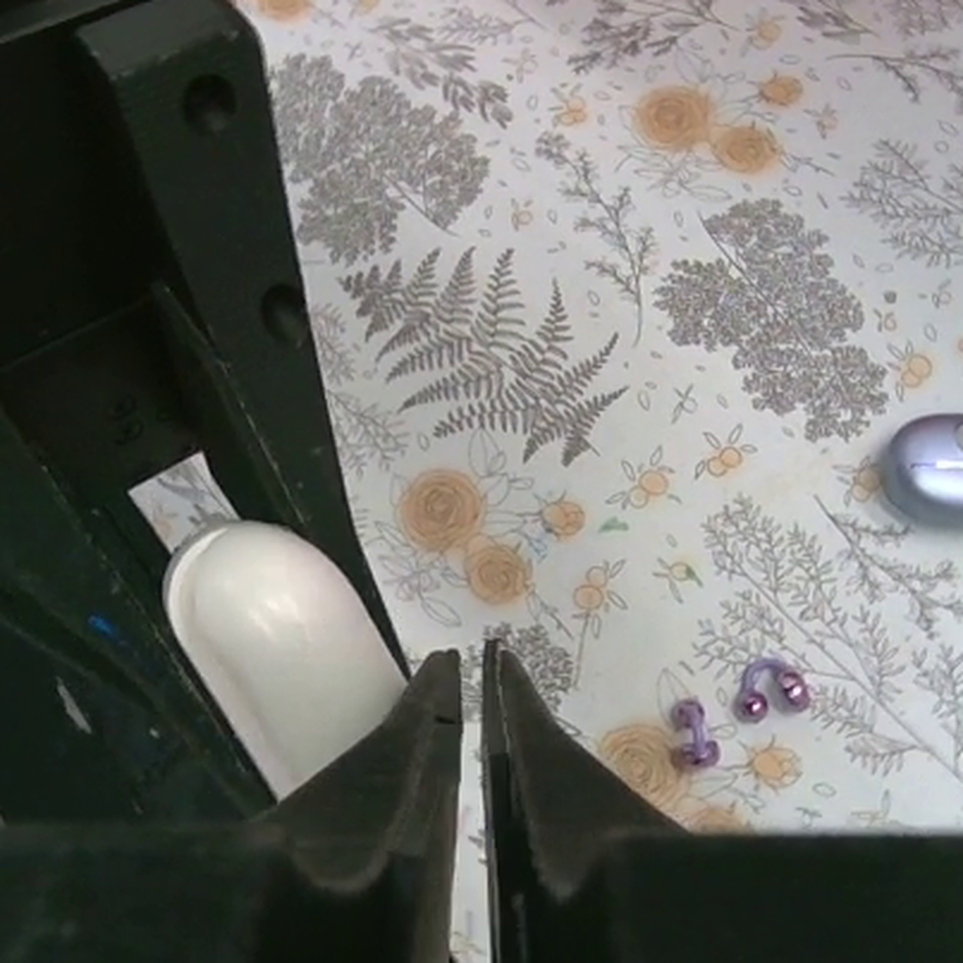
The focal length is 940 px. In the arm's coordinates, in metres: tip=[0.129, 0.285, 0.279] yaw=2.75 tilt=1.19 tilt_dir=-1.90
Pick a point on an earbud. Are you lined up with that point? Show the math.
Earbud: at (751, 708)
Going straight down, the gripper lands at: (574, 787)
Gap right in the picture ≈ 0.074 m
Gap up in the picture ≈ 0.031 m
Picture right, in the arm's axes = (cos(yaw), sin(yaw)) = (cos(2.75), sin(2.75)) = (-0.924, 0.382)
Picture up, in the arm's axes = (-sin(yaw), cos(yaw)) = (-0.382, -0.924)
Move = gap right × picture right + gap up × picture up = 0.074 × (-0.924, 0.382) + 0.031 × (-0.382, -0.924) = (-0.080, 0.000) m
Goal = tip + move = (0.129, 0.285) + (-0.080, 0.000) = (0.049, 0.285) m
Distance to move = √((-0.080)² + 0.000²) = 0.080 m
Lined up (within 0.02 m)? 0.080 ≥ 0.02, so no
